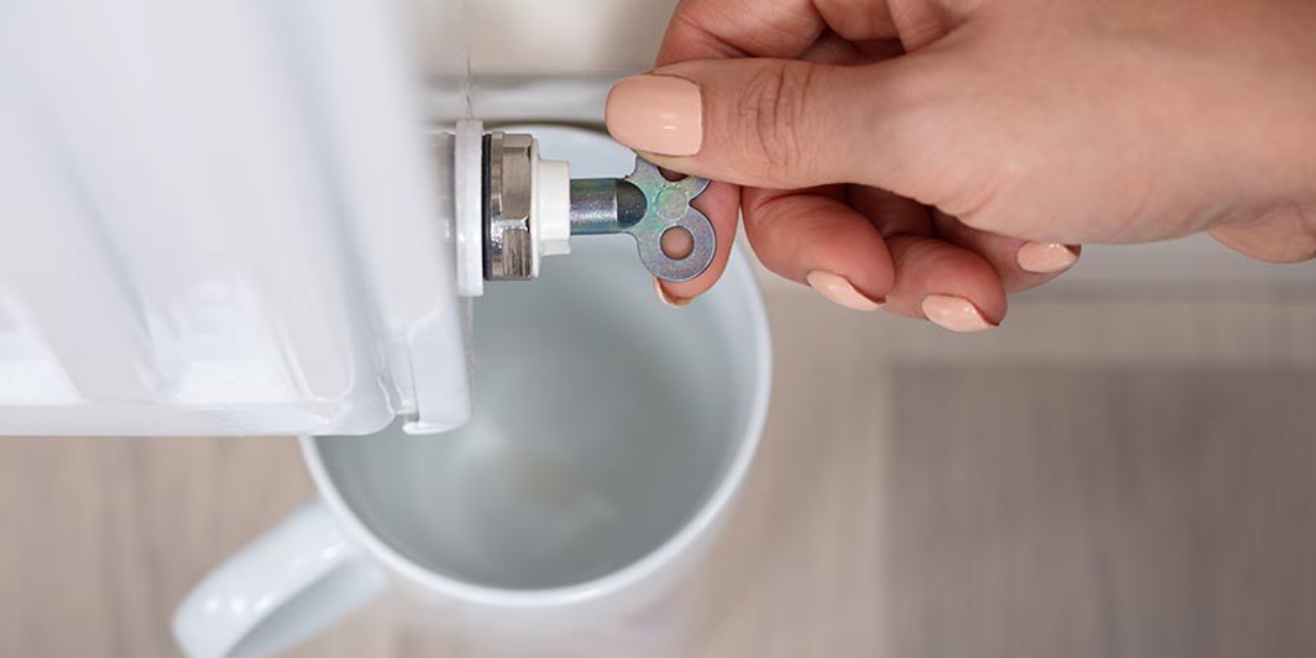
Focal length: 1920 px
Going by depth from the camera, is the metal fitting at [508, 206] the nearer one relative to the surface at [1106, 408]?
Yep.
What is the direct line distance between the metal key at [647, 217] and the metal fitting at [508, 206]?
4cm.
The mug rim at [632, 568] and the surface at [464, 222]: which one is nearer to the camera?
The surface at [464, 222].
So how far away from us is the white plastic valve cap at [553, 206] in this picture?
33cm.
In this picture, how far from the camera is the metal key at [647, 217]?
35cm.
